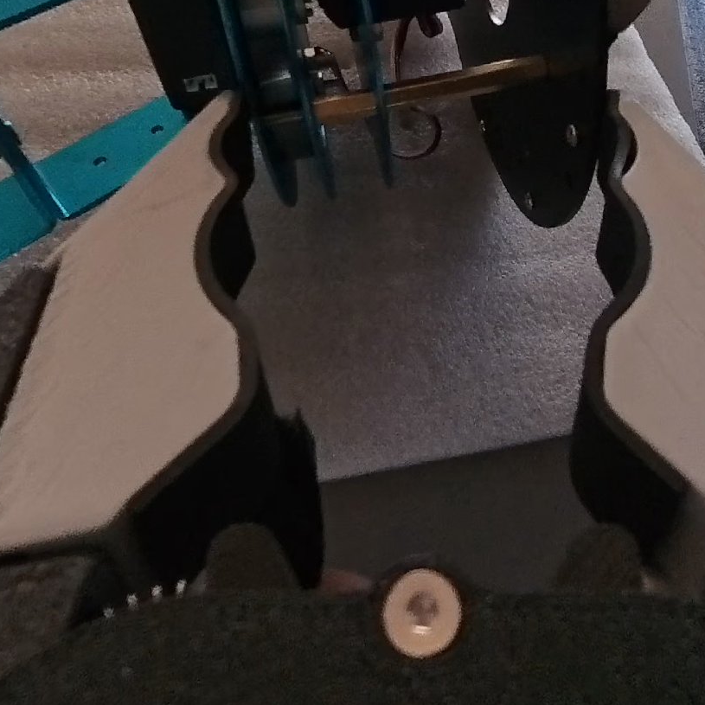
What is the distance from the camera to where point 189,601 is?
0.200ft

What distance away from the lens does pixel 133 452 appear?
7.5 cm

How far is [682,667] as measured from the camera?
0.178 feet

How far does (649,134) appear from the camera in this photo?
107mm

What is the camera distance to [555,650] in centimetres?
5.6

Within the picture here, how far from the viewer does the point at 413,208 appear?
0.232 meters

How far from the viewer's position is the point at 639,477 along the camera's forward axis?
2.84 inches

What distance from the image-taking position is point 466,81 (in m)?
0.145
